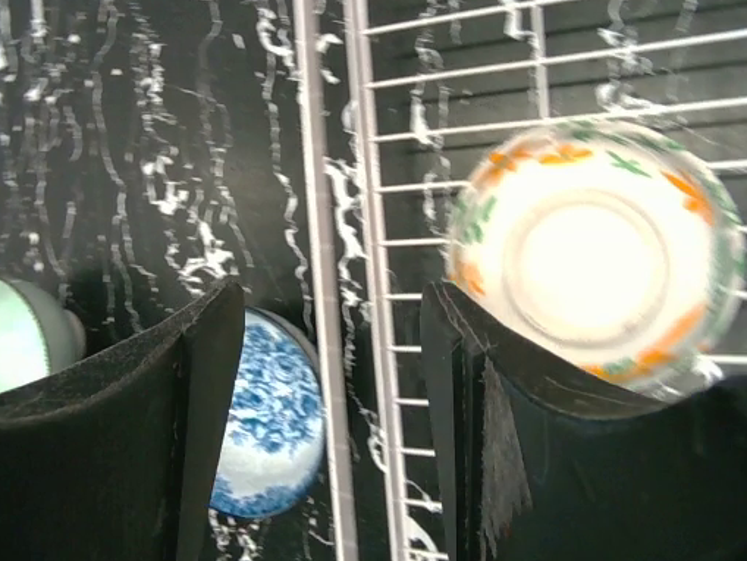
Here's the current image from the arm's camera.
Centring the cream flowered bowl at [599, 240] horizontally in the frame: does it need to travel right or left?
left
Going from the cream flowered bowl at [599, 240] to the orange flower at [696, 203], what are the camera-frame left/right, up/down and forward/back distances? [inches]
right: 1.3 inches, up: 0.5 inches and back: 0.0 inches
